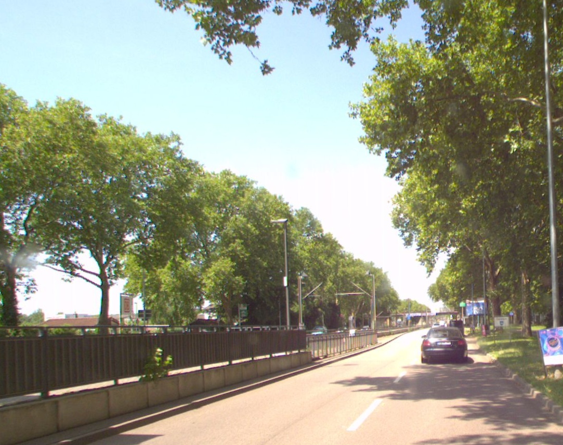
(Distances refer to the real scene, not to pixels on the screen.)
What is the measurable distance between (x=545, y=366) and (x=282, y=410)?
769 centimetres

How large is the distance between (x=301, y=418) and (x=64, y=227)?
34.4 metres

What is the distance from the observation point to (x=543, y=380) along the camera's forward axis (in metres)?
9.76

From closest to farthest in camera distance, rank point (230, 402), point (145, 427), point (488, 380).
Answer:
point (145, 427) → point (230, 402) → point (488, 380)

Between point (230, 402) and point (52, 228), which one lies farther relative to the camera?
point (52, 228)

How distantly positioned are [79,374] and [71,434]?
1316mm

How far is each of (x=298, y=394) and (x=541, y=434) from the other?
6.06 m

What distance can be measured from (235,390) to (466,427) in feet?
20.4

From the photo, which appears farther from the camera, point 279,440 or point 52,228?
point 52,228

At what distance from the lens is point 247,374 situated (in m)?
13.4

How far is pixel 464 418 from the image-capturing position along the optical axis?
6.93m

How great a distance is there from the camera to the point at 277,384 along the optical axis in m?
12.6

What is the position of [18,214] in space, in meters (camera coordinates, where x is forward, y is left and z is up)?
(50.12, 20.04, -0.06)

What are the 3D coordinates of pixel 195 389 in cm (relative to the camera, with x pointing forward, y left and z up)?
(1087, 170, -337)

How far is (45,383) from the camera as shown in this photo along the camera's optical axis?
7.60m

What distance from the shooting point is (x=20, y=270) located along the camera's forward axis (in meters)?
50.4

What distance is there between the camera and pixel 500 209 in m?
15.3

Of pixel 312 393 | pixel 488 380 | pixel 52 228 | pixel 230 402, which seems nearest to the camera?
pixel 230 402

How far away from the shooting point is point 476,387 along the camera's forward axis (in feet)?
33.5

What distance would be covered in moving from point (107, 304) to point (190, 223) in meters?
10.3

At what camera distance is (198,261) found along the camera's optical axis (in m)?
75.2

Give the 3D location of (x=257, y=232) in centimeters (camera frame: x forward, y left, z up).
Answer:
(6670, 239, -136)

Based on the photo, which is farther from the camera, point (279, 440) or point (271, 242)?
point (271, 242)
